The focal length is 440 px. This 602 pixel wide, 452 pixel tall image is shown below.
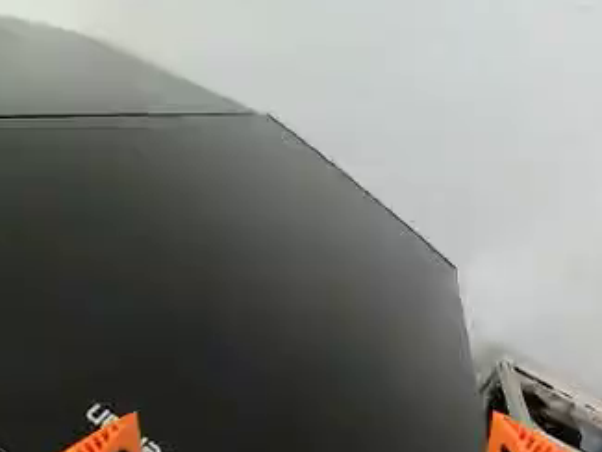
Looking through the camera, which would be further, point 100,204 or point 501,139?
point 501,139

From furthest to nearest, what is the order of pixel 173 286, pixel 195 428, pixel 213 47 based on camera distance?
pixel 213 47 → pixel 173 286 → pixel 195 428

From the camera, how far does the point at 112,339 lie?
214mm

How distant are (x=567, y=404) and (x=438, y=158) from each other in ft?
1.71

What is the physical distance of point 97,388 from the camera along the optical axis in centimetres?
18.5

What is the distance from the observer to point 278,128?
33.55 inches

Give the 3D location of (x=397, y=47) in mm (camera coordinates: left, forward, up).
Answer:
(-161, 817, 288)

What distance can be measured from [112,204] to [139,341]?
0.439 feet

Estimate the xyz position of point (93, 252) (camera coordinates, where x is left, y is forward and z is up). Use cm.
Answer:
(12.1, 26.5, -1.7)

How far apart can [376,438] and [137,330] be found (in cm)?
16.1

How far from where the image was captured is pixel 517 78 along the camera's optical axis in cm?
77.9

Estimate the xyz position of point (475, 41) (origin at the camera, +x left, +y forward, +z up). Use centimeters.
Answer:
(-28.0, 78.6, 28.8)

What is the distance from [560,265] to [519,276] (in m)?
0.07

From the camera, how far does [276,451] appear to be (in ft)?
0.69

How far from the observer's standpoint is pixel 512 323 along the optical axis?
0.84 m

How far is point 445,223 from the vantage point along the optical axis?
84.5cm

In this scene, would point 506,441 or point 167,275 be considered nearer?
point 506,441

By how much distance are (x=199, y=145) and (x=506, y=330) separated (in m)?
0.67

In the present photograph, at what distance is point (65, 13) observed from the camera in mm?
960

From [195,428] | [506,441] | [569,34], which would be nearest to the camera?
[506,441]

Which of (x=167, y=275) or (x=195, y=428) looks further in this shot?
(x=167, y=275)

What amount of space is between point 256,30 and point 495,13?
0.40m

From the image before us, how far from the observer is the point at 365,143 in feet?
2.81
